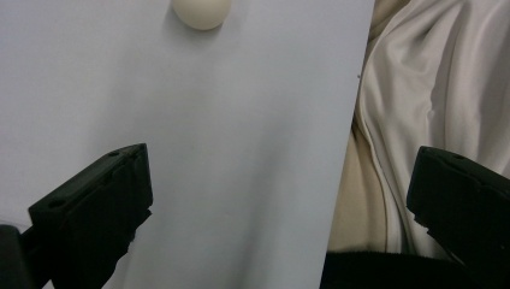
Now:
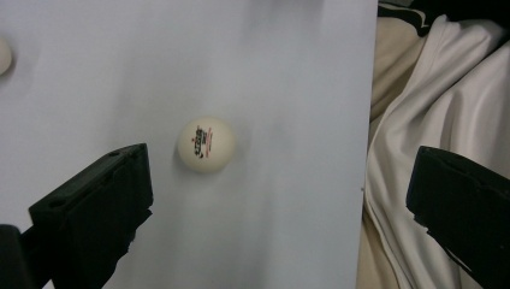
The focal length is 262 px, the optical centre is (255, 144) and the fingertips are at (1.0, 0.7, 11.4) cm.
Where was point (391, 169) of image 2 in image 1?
[389, 76]
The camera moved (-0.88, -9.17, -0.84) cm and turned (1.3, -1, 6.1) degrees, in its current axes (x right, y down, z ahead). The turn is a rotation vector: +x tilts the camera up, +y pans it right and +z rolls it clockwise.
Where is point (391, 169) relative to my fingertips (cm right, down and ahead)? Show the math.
Match in image 1: (389, 76)
Lens distortion: small
Without the rotation = (389, 76) rotated by (-1.3, 1, -6.1) degrees = (386, 68)
Parallax in y = 68 - 169 = -101 px
Pixels from centre = 68 - 144 = -76 px
Depth = (focal length * move down - pixels from centre * move ahead) / parallax = (262 * (-9.17) - (-76) * (-0.84)) / (-101) = (-2402.54 - 63.84) / (-101) = -2466.38 / (-101) = 24.4 cm
Right of the camera = (x - centre x) * depth / focal length = (391 - 255) * 24.4 / 262 = 12.7 cm
Down from the camera = (y - centre y) * depth / focal length = (169 - 144) * 24.4 / 262 = 2.3 cm
From the fingertips = (right, down, depth) - fingertips = (12.7, 2.3, 24.4) - (1.0, 0.7, 11.4) = (11.7, 1.6, 13.0) cm
If I closed now, would that point be between the fingertips? no
